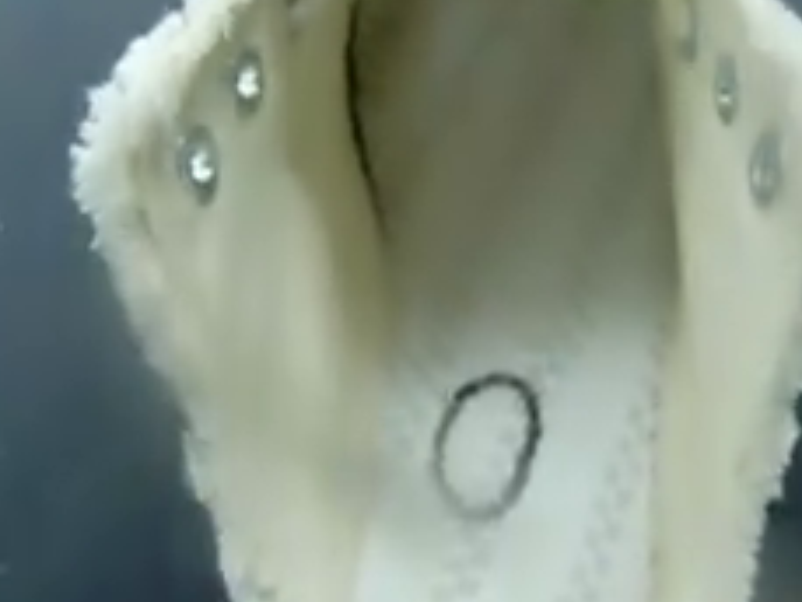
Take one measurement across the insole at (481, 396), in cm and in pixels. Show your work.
Real span ≈ 6.1 cm
Endpoints: (384, 394), (660, 401)
Span in pixels = √((660 − 384)² + (401 − 394)²) = 276 px
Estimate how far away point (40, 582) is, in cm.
15.7
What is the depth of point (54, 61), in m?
0.19
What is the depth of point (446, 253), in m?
0.17
